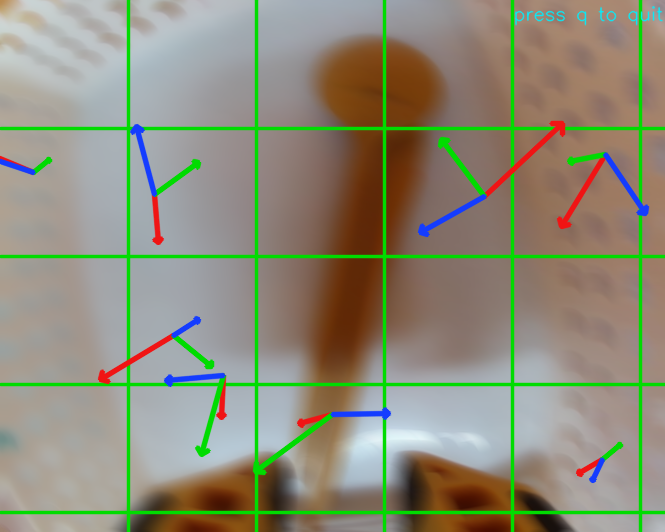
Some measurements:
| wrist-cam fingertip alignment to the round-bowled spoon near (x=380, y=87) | Right: 0 inches and up: 4 inches. |
